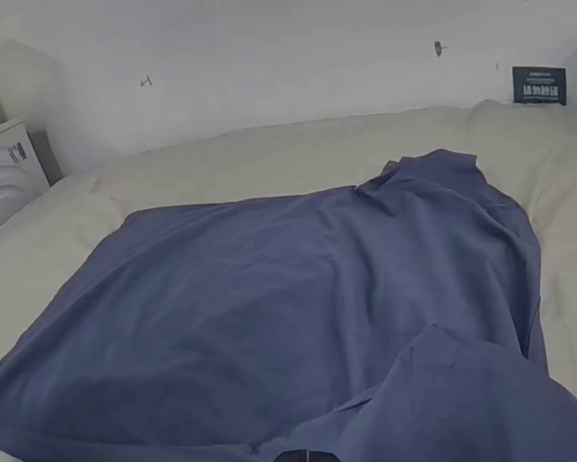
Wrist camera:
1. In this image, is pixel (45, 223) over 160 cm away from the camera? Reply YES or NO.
NO
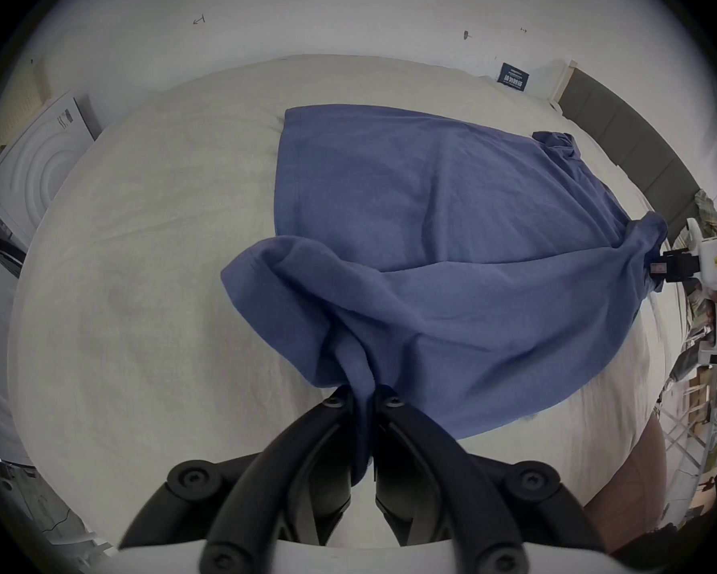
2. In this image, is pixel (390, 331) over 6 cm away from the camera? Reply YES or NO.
YES
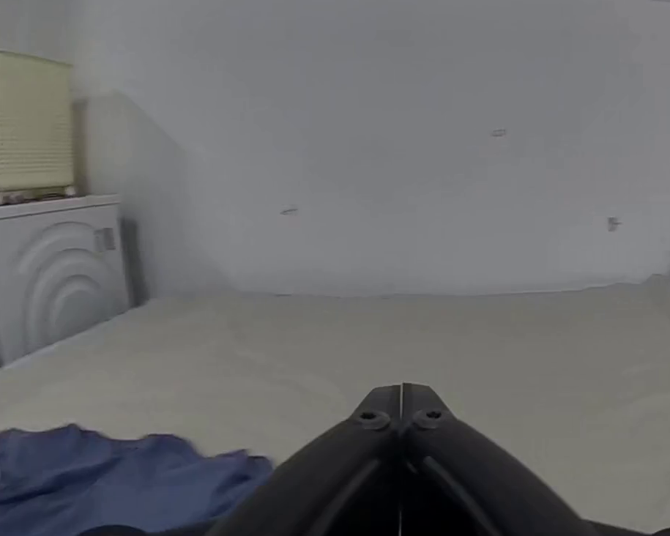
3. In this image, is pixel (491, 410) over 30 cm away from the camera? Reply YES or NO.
YES
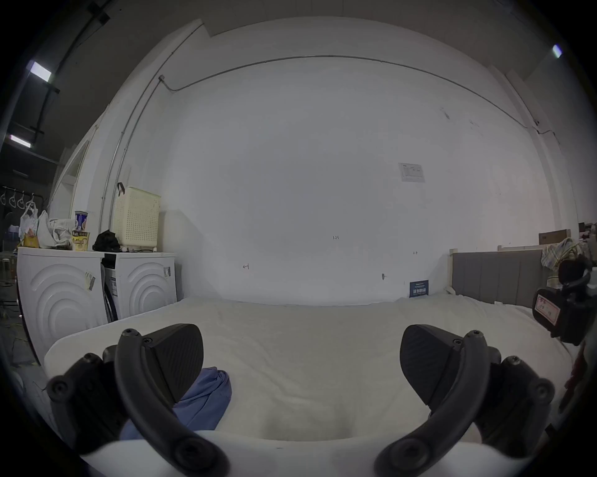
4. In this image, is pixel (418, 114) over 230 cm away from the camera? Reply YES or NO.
NO
